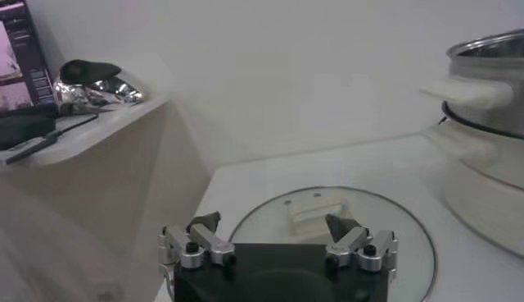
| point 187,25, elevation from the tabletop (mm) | 332 |
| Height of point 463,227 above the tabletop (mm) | 0 |
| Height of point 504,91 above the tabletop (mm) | 194 |
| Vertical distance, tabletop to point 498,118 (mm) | 164 |
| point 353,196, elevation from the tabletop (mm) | 0 |
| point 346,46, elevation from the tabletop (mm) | 224 |
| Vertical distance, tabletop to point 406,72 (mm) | 145 |
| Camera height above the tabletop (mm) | 289 |
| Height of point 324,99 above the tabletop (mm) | 119 |
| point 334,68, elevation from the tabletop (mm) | 183 |
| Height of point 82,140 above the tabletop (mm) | 202 |
